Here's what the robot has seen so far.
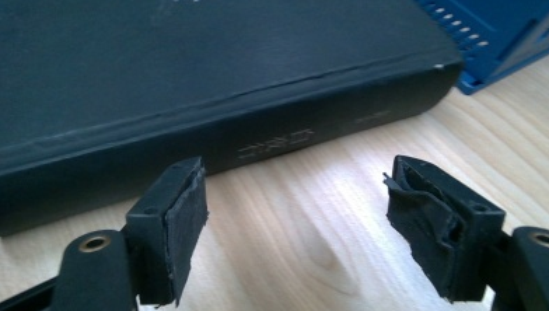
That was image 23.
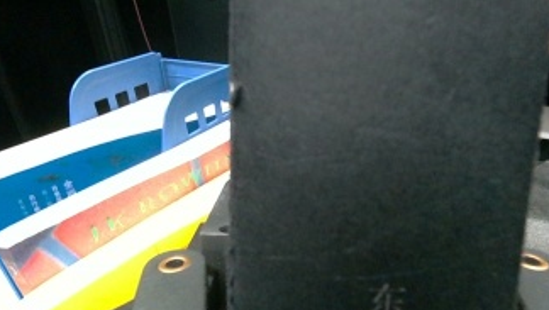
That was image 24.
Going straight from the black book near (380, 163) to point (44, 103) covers 151.6 centimetres.
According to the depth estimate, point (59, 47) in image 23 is 12.2 centimetres from the camera.
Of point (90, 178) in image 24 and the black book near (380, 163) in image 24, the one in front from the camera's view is the black book near (380, 163) in image 24.
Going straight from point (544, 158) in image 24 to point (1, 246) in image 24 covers 241.5 centimetres.
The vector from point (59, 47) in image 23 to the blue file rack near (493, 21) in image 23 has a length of 20.4 centimetres.
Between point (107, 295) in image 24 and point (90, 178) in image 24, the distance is 8.9 centimetres.
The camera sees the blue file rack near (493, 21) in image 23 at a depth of 15.5 centimetres.
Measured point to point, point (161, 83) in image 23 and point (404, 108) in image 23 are 11.1 centimetres apart.
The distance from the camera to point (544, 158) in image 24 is 194.5 centimetres.
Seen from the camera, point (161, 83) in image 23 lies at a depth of 11.6 centimetres.
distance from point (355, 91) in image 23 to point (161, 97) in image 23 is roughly 7.7 centimetres
